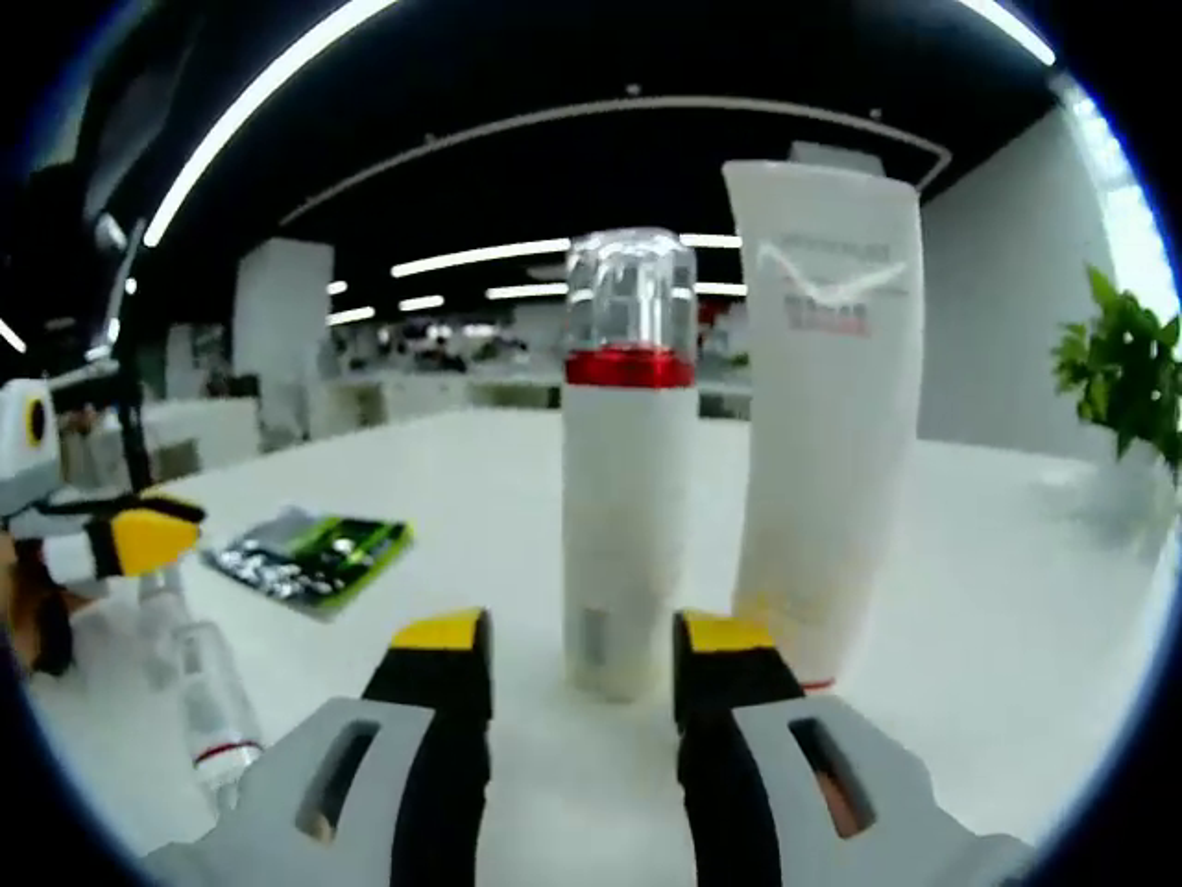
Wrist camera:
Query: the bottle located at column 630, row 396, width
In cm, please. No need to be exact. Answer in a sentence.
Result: I'd say 4 centimetres.
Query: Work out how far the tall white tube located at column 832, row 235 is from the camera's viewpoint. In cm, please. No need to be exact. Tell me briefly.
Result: 7 centimetres or so.
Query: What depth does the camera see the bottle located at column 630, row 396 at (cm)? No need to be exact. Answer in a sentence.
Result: It's roughly 10 centimetres from the lens.
